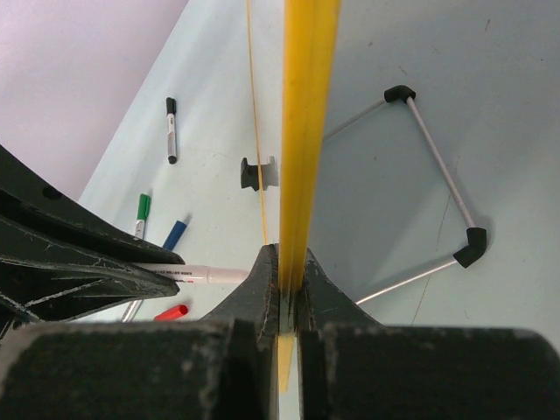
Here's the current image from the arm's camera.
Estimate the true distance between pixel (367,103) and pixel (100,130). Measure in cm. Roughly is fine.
About 61 cm, straight-line.
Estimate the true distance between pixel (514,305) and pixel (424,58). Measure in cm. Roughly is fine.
About 20 cm, straight-line.
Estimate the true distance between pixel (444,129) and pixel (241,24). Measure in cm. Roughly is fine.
About 39 cm, straight-line.
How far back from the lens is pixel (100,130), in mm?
The camera is 755 mm from pixel (100,130).
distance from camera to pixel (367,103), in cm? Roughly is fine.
Looks like 32 cm.
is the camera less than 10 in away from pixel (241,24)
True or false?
false
